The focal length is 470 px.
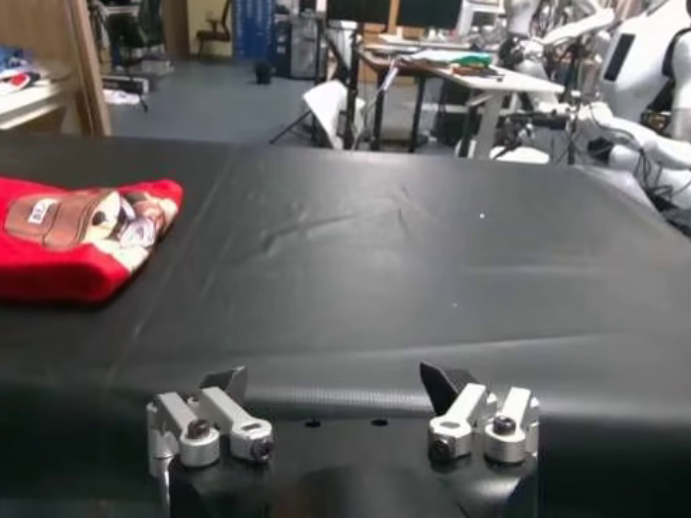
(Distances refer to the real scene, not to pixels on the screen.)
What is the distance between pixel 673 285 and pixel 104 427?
0.536 m

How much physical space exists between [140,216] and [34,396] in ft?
0.663

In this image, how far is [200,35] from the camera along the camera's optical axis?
21.627 feet

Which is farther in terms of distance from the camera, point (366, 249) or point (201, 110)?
point (201, 110)

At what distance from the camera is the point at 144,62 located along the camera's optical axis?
18.213 feet

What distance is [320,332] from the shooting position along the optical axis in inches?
14.71

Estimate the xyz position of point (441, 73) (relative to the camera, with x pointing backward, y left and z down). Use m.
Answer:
(-1.840, -0.370, -0.721)

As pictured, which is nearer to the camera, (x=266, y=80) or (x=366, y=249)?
(x=366, y=249)

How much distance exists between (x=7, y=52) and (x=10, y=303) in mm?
1079

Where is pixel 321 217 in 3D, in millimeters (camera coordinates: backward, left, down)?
(-562, 30, -50)

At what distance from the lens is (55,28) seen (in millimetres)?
1393

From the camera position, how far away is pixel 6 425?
28.2 centimetres

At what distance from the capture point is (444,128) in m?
3.942

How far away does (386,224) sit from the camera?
56.2 centimetres

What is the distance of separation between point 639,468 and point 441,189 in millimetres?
440

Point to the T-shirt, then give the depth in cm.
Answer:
(2, 239), 38.6 cm

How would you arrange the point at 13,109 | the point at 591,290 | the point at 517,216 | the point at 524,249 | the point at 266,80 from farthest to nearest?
the point at 266,80
the point at 13,109
the point at 517,216
the point at 524,249
the point at 591,290

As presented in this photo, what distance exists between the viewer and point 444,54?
196.0 centimetres
